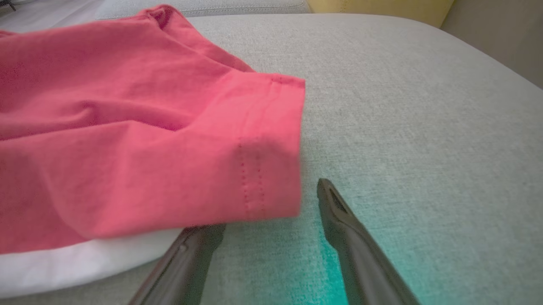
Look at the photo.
the spot at [464, 111] camera distance (metres): 0.158
which nearer the spot at [455, 111] or the spot at [51, 125]: spot at [51, 125]
the spot at [50, 164] minus the spot at [173, 293] depth (metres): 0.022
